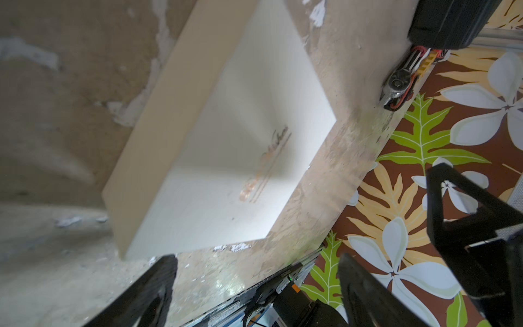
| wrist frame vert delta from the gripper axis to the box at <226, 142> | 64 mm up |
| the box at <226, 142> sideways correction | 12 mm to the left |
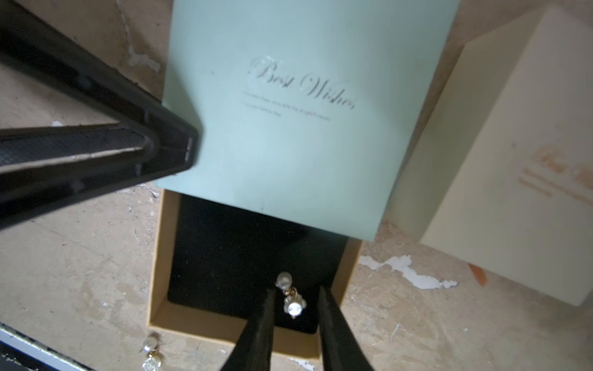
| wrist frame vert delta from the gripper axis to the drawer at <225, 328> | 25 mm down |
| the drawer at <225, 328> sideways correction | 38 mm to the left |
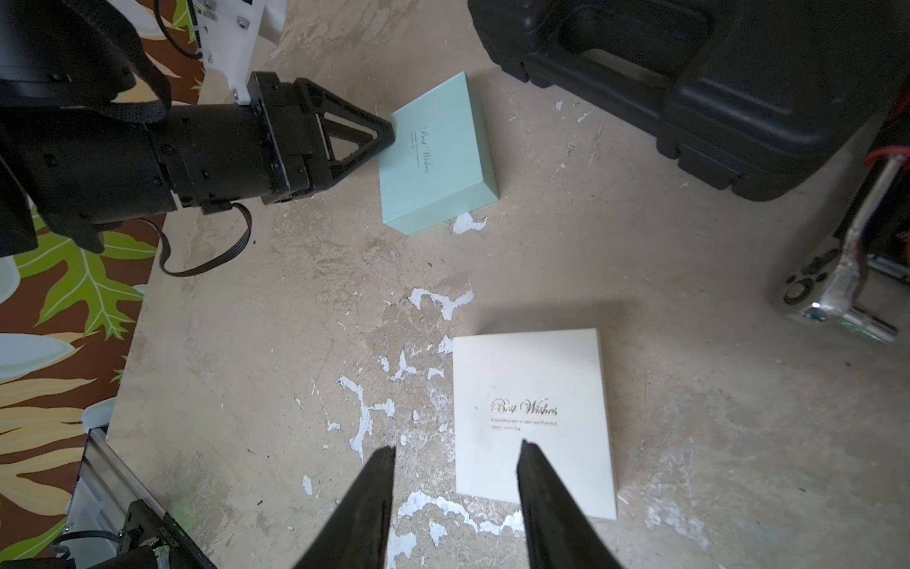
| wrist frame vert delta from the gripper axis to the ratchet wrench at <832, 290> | 20 mm up |
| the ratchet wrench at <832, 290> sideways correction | 173 mm to the right |
